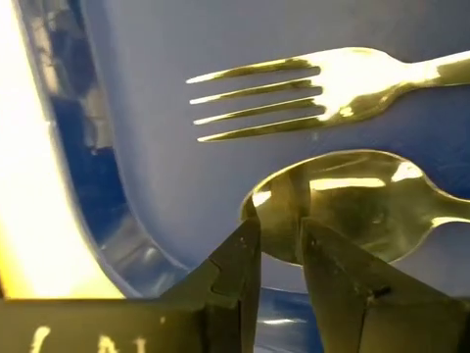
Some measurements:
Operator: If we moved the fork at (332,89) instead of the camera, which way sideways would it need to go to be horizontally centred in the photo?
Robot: Left.
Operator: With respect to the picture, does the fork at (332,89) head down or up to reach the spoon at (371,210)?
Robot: Down.
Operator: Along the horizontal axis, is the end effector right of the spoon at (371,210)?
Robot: No.
